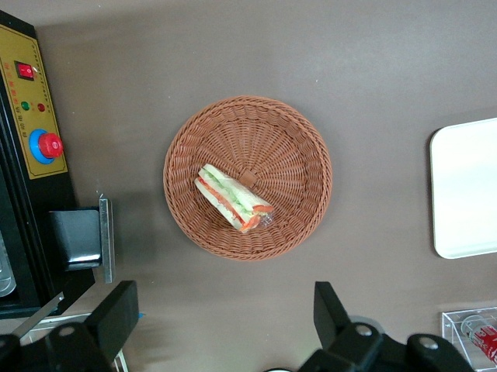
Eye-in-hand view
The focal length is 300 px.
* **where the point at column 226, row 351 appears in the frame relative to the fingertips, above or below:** below
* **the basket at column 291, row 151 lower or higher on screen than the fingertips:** higher
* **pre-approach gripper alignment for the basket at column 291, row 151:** 8.9 cm right, 5.7 cm up
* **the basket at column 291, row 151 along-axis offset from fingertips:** 40.0 cm
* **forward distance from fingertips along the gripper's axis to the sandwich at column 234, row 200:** 32.2 cm
